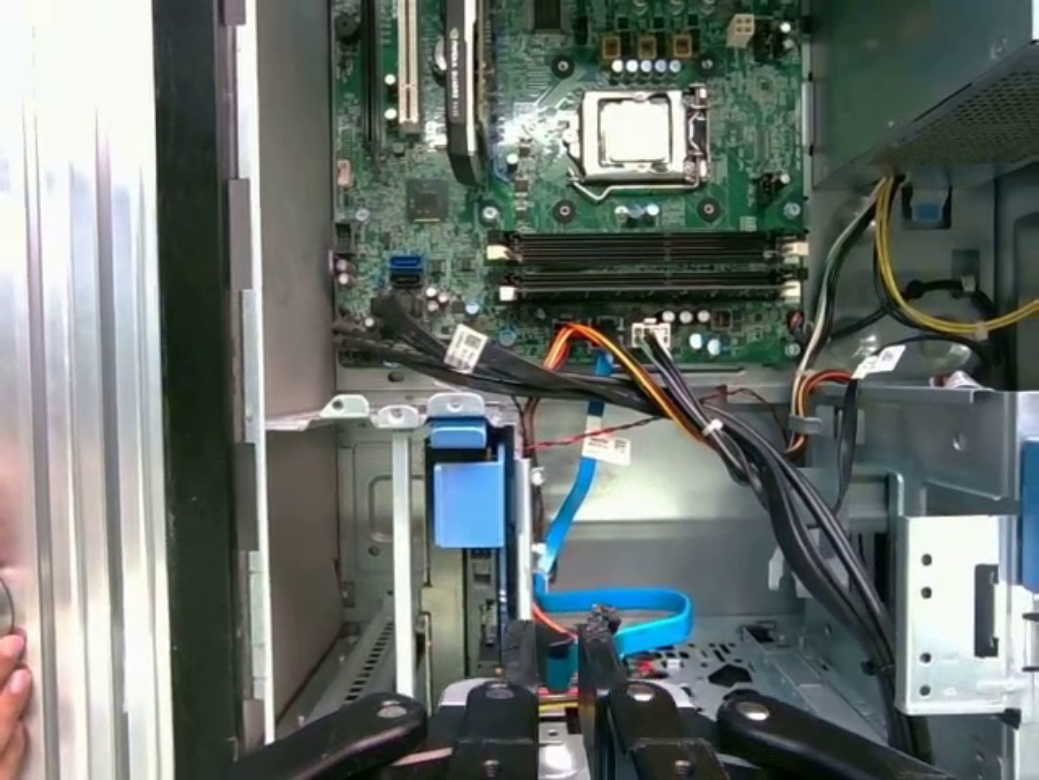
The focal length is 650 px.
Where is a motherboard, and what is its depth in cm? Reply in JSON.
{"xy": [554, 163], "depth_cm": 33.3}
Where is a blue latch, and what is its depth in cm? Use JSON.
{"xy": [1030, 454], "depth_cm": 18.9}
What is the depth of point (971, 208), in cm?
34.2
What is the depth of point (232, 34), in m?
0.18
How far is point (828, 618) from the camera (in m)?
0.32
